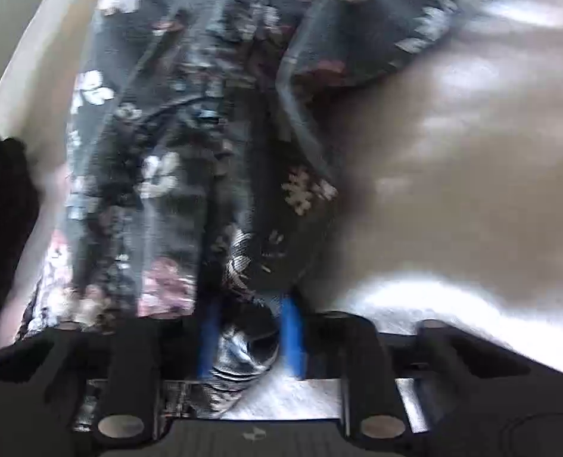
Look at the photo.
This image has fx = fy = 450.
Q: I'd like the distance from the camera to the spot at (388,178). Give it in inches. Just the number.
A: 6.0
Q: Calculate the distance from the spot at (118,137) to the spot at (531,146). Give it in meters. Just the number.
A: 0.138
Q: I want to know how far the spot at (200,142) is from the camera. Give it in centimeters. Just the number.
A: 14.0
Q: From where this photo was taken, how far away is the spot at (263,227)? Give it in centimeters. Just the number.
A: 13.7
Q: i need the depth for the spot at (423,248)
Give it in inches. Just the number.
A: 5.4
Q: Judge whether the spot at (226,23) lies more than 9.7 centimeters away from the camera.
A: Yes
